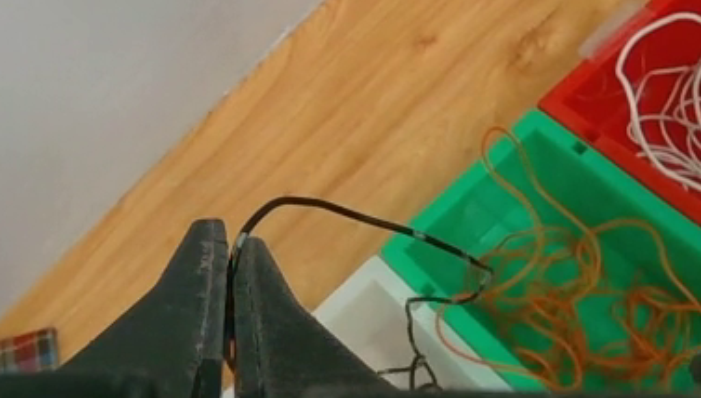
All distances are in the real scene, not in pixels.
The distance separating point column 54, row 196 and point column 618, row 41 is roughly 367 millimeters.
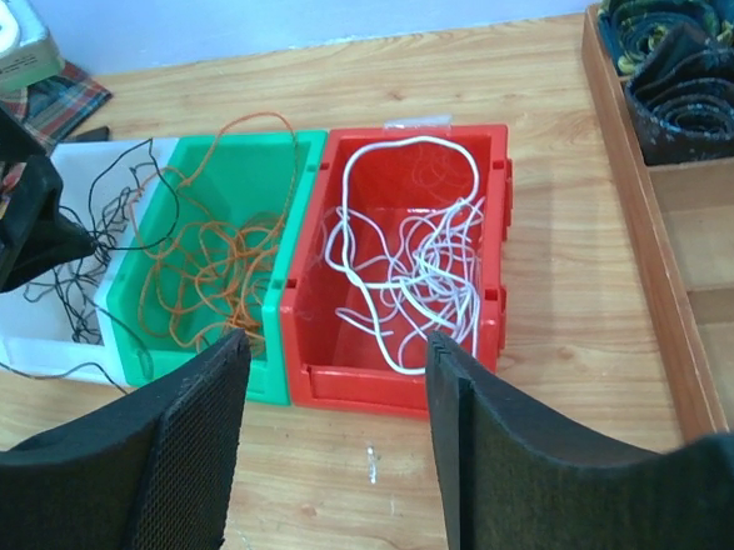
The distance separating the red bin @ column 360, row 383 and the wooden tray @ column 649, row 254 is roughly 190 millimeters.
